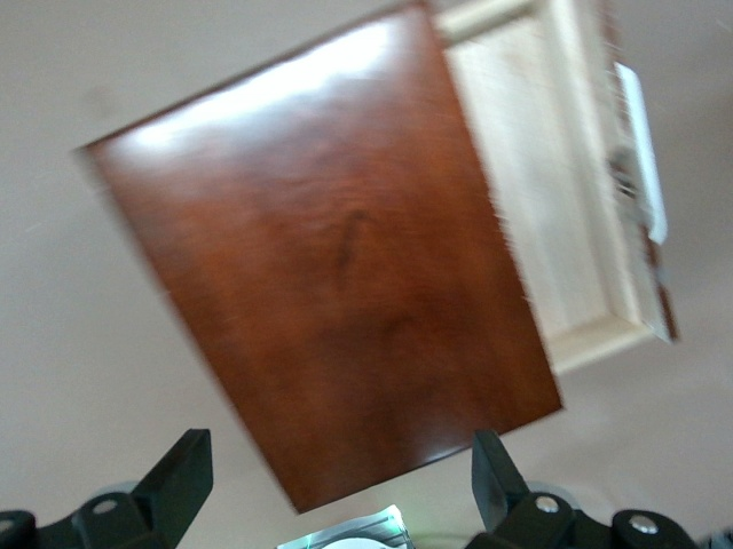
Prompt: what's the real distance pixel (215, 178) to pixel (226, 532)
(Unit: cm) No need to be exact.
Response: about 57 cm

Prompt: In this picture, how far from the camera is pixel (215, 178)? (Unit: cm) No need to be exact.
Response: about 31 cm

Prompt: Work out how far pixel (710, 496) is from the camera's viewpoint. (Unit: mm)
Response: about 687 mm

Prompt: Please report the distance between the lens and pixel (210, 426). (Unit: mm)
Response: about 595 mm

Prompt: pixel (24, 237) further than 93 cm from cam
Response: nope

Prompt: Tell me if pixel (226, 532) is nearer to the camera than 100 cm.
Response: yep

